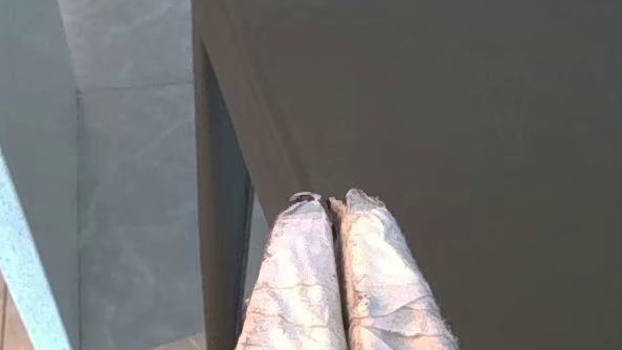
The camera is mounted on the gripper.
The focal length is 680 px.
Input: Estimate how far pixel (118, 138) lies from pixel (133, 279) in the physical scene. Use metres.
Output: 0.326 metres
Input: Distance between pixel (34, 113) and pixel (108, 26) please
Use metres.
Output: 0.737 metres
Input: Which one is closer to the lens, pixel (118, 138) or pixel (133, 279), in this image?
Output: pixel (133, 279)
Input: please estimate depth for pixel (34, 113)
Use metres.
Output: 0.784 metres
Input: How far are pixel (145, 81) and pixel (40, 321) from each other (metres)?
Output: 0.675 metres
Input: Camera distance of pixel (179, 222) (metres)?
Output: 1.069 metres
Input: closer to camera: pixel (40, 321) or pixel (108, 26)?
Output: pixel (40, 321)
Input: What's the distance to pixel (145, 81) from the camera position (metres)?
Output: 1.337 metres
